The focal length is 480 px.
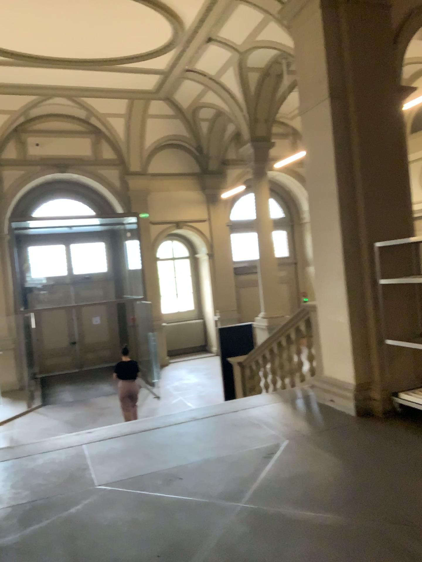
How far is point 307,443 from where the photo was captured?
3.96 m

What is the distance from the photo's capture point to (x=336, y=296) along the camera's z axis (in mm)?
4996

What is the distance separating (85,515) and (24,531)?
0.37 meters

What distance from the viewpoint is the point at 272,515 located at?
113 inches

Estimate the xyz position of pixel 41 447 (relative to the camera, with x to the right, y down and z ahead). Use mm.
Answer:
(-1586, 1573, 4430)

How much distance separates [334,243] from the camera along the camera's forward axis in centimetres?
487

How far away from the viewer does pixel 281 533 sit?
2680 millimetres

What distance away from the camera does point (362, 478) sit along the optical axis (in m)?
3.26

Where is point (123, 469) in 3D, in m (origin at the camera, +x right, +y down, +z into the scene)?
(-0.70, 1.50, 3.74)

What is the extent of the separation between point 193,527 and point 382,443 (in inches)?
71.1

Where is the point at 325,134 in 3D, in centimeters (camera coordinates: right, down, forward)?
(113, -145, 473)

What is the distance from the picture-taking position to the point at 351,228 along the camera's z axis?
4.64 m

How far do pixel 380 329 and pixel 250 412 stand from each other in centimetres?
156

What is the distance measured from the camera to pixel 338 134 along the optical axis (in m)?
4.69

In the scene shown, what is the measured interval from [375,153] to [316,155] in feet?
1.86

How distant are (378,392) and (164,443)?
2.12 metres

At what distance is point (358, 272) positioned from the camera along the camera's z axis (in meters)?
4.66
